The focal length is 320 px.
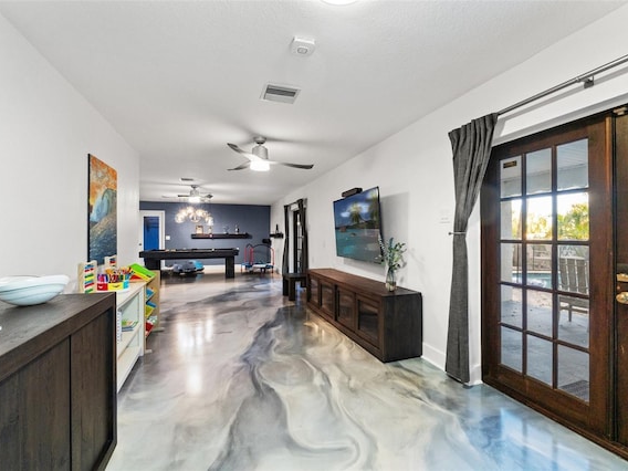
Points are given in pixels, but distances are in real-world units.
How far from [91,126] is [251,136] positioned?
156cm

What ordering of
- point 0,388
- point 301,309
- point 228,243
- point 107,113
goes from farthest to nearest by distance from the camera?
point 228,243 → point 301,309 → point 107,113 → point 0,388

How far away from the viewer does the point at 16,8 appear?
1.74 metres

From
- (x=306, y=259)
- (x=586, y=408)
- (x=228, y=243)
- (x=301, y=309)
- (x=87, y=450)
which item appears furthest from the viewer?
(x=228, y=243)

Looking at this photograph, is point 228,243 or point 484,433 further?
point 228,243

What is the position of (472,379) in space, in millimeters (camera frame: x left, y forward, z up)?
(-1358, 2653, -1231)

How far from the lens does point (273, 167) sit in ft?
18.7

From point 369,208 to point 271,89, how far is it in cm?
191

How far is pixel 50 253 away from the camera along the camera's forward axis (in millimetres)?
2292

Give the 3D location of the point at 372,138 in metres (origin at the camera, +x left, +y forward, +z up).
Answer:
(-0.74, 4.00, 1.23)

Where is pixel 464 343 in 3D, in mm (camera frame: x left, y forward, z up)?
(-1249, 2569, -889)

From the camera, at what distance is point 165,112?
3171 mm

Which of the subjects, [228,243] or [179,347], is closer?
[179,347]

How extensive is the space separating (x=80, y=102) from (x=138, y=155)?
2077mm

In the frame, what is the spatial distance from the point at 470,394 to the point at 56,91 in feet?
12.7

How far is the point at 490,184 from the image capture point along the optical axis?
260 centimetres

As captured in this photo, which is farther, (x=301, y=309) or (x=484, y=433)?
(x=301, y=309)

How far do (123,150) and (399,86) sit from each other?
3.35m

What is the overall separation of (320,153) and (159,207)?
851 centimetres

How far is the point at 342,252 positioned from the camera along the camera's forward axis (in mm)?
5042

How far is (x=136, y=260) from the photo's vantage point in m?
4.68

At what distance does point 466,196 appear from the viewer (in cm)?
255

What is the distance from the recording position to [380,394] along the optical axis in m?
2.50
